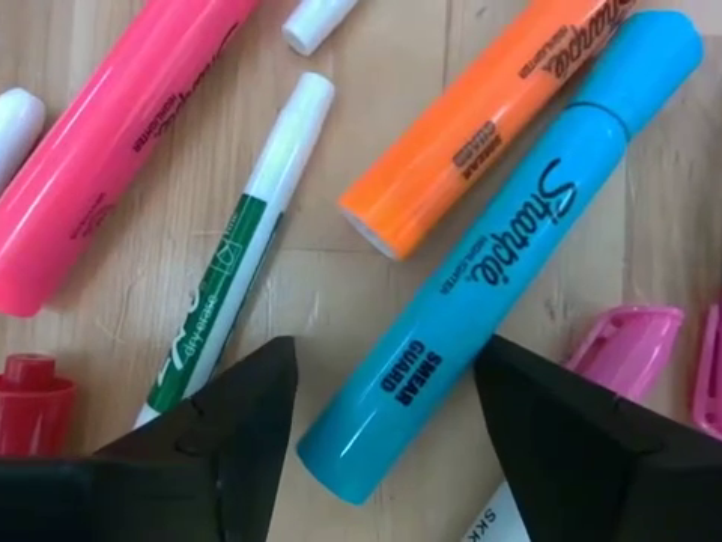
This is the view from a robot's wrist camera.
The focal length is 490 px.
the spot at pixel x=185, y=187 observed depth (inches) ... 4
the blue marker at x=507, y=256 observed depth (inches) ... 4
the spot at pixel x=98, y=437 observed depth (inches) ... 4
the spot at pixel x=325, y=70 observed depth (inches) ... 4
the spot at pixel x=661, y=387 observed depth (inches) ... 4
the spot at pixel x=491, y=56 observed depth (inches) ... 4
